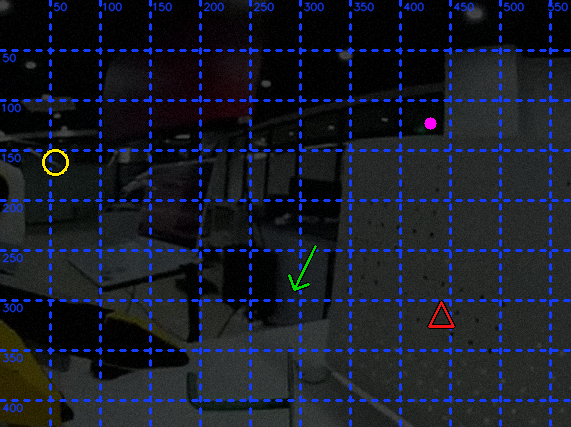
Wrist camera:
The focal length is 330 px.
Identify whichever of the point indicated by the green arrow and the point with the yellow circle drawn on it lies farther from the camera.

the point with the yellow circle drawn on it

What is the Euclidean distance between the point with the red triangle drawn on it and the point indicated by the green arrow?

2.28 m

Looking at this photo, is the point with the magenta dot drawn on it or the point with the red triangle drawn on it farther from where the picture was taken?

the point with the magenta dot drawn on it

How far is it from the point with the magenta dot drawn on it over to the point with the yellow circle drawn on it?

6.19 m

